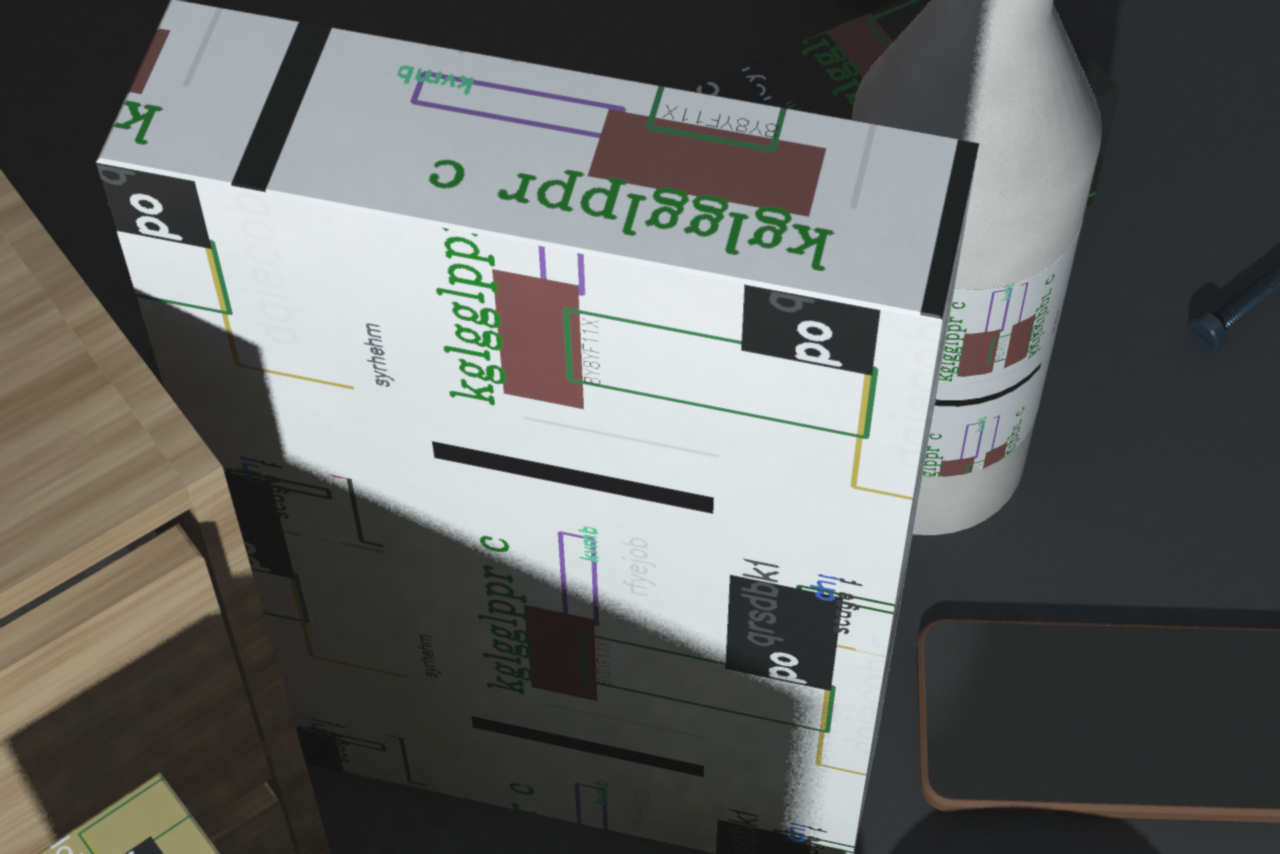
> Of the two, the spot at pixel column 699, row 280 and the spot at pixel column 635, row 806, which one is farther back? Reply in plain English.
The spot at pixel column 635, row 806 lies farther out.
> From this vantage point, how far off is the box at pixel column 551, row 412, in m? Reply in plain English.
Depth: 0.613 m.
> If I'm looking through this camera, how far away is the spot at pixel column 318, row 790, in m? Reply in plain English.
I'd say 0.832 m.
> Estimate how far from the lens the spot at pixel column 62, row 717 is. [m] Reply in plain English.
I'd say 0.585 m.
> Is the spot at pixel column 751, row 840 at less than 1.1 m from the camera? Answer yes or no.
Yes.
